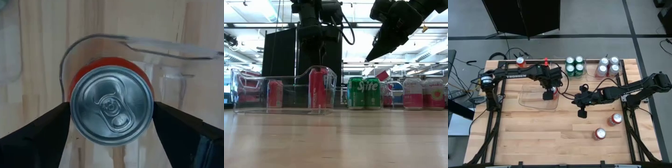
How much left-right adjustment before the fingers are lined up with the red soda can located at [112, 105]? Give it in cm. To line the gripper up with the red soda can located at [112, 105], it needs to move 0.1 cm right.
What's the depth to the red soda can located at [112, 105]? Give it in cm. The distance from the camera to the red soda can located at [112, 105] is 10.4 cm.
